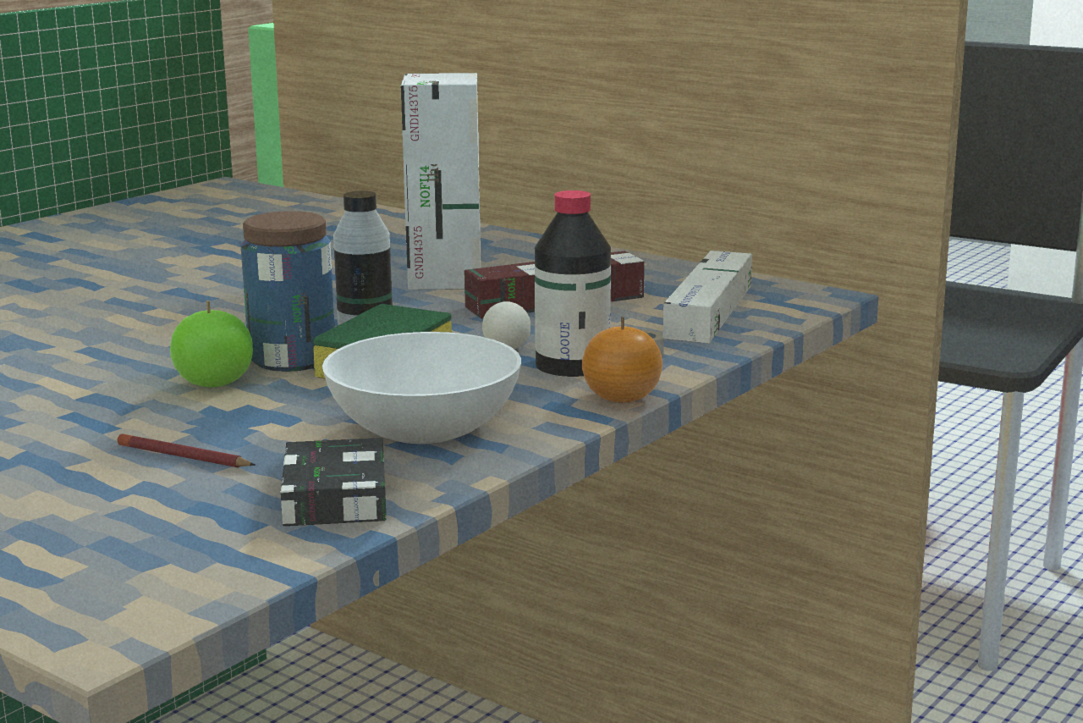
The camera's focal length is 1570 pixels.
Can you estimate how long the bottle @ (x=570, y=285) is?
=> 0.16 meters.
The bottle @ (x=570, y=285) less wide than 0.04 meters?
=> No.
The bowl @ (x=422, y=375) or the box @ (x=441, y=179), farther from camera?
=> The box.
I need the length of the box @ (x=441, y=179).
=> 0.21 meters.
